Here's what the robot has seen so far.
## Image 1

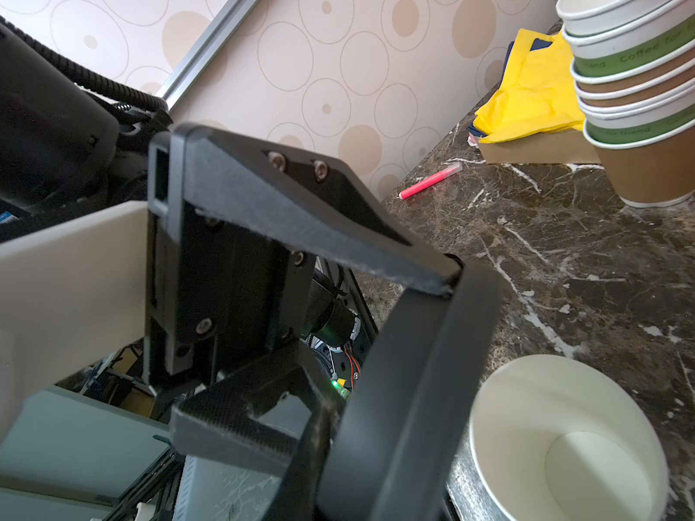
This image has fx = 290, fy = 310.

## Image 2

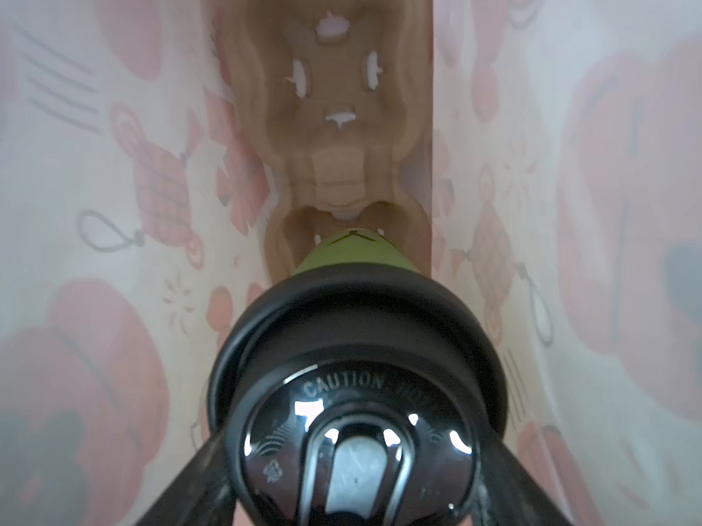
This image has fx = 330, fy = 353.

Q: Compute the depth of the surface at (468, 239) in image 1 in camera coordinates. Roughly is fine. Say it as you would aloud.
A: Forty-two centimetres
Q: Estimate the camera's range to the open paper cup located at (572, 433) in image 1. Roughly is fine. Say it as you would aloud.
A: Twenty-three centimetres
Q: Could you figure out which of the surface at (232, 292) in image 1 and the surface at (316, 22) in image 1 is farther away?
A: The surface at (316, 22) in image 1
